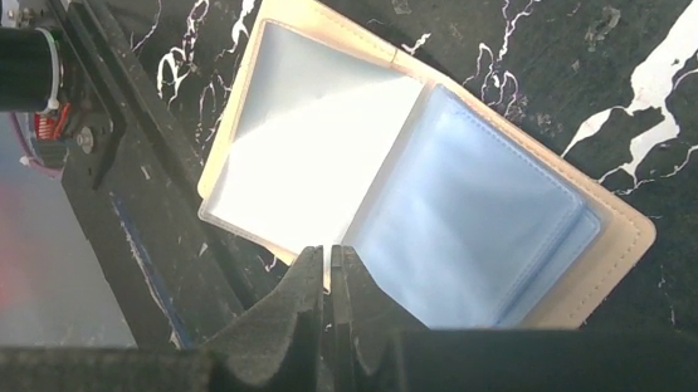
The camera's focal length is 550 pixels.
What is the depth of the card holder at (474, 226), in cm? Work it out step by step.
Real span ≈ 7.0 cm
Opposite edges: (384, 165), (545, 292)
Span in the image = √((545 - 384)² + (292 - 165)²) = 205 px
Distance = focal length · real span / span in the image = 550 · 7.0 / 205 = 18.8 cm
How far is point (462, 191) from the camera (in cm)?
18.2
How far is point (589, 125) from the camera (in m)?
0.158
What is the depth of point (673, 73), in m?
0.142
